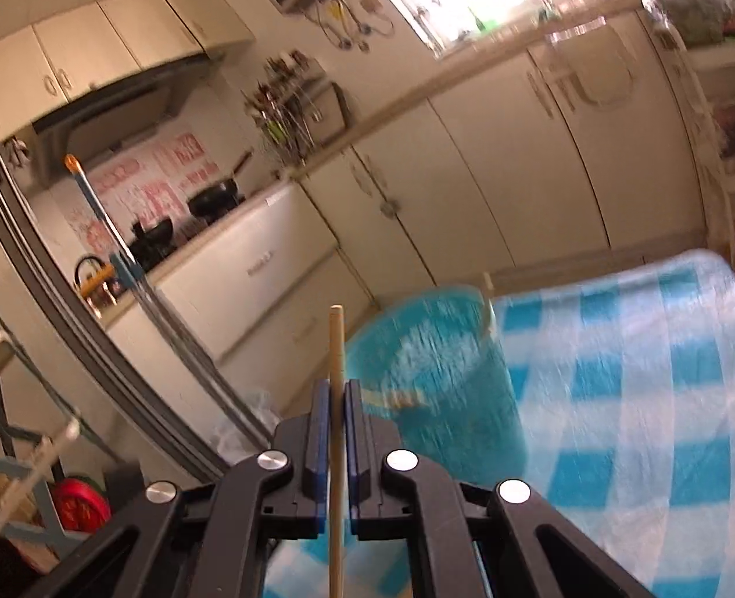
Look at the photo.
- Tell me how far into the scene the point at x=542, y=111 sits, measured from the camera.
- 33.0 in.
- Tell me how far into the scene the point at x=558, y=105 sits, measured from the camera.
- 31.5 in.
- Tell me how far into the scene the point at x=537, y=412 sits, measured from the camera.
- 12.6 in.
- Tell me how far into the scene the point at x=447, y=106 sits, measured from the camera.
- 38.8 in.
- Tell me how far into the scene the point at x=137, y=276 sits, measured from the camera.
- 22.2 in.
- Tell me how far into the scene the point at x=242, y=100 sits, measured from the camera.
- 71.9 in.
